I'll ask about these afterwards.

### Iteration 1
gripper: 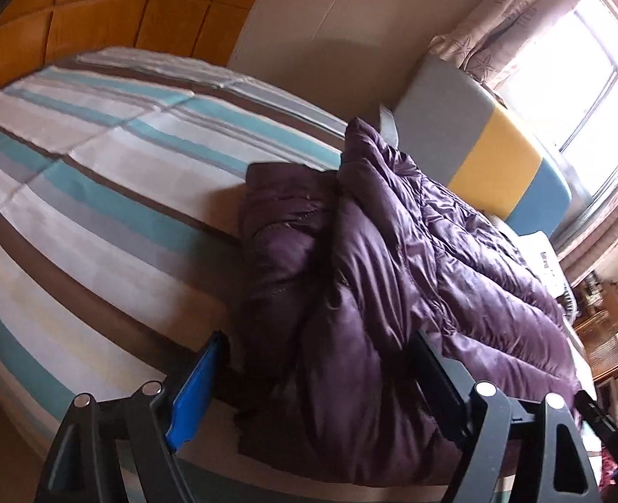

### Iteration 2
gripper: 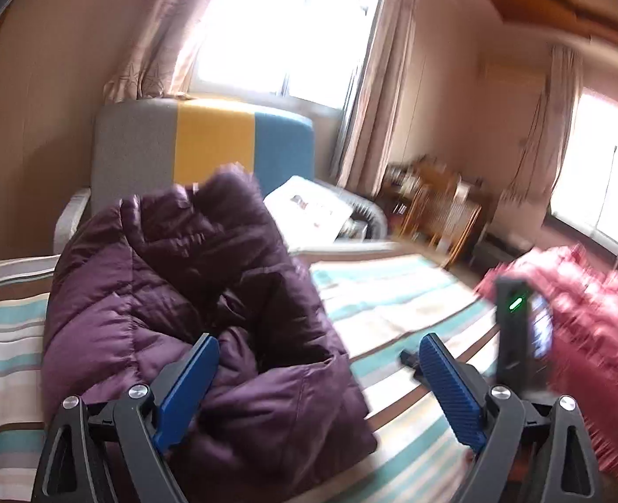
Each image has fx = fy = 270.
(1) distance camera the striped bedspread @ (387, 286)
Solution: About 0.521 m
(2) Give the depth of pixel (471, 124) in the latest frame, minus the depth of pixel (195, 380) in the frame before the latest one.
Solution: 2.361 m
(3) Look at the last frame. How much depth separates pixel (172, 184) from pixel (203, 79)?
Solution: About 0.167 m
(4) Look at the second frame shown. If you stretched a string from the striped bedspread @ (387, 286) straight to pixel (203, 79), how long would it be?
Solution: About 1.403 m
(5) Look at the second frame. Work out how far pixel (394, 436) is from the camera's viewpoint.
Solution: About 0.215 m
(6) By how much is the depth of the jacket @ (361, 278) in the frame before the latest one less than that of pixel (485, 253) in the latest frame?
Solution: 2.020 m
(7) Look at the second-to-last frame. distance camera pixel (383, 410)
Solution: About 0.091 m
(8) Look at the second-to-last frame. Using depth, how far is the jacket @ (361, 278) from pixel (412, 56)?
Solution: About 1.389 m
